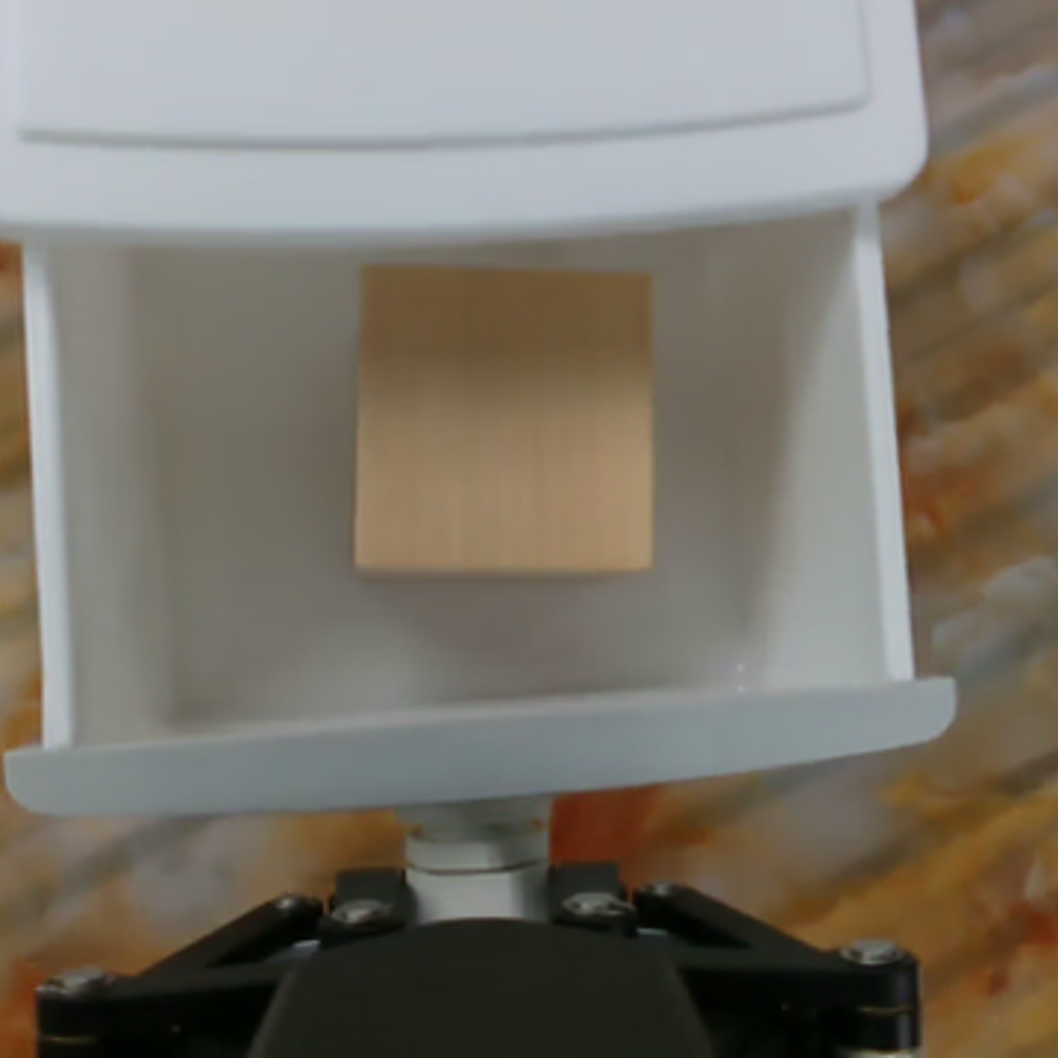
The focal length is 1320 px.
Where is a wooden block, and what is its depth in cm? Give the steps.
Pixel: (501, 418)
Edge pixels: (502, 571), (509, 271)
Span in pixels = sqrt((509 - 502)^2 + (571 - 271)^2) = 300 px
True span ≈ 6.1 cm
Depth = focal length * true span / span in pixels = 1320 * 6.1 / 300 = 26.8 cm
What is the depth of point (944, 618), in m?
0.437
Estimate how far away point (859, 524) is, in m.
0.267
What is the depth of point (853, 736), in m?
0.229
